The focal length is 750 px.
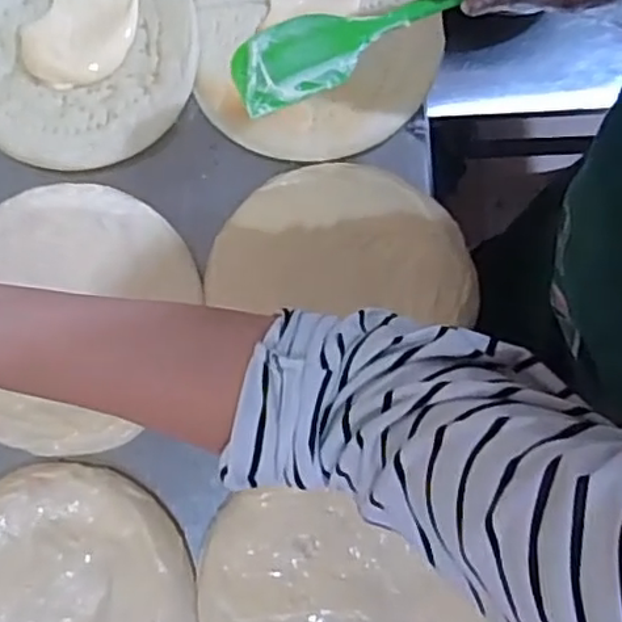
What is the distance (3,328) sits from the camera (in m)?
0.387

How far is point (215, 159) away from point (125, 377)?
0.867 feet

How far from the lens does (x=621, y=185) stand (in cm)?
30.6

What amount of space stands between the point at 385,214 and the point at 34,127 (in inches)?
11.25

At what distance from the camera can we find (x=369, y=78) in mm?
588

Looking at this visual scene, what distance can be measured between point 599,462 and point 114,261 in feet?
1.264

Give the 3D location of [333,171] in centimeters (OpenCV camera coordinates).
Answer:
(1.6, -11.0, 57.4)

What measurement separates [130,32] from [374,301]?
290 mm

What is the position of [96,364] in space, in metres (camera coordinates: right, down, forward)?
(-0.114, 0.027, 0.390)

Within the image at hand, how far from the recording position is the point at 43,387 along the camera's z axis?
1.299 ft

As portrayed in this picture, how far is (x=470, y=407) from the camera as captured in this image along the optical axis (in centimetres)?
31.9

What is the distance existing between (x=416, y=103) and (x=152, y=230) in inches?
9.13

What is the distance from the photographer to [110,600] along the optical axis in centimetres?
53.9

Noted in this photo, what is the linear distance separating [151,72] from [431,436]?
0.402 metres

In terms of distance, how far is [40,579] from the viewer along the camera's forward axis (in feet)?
1.757

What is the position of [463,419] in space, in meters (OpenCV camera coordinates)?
(0.059, 0.041, 0.307)

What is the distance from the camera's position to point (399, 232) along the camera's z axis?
56.8cm

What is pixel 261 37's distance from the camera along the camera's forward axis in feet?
1.560
